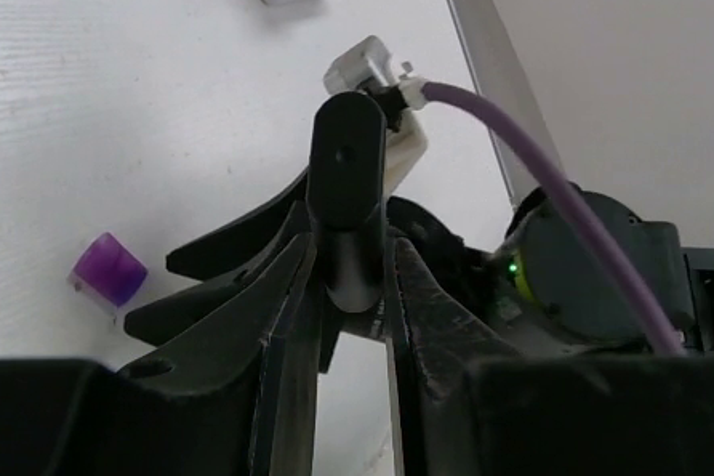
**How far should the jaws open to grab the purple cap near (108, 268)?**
About 1.3in across.

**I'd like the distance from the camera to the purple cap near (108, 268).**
Roughly 12.6in.

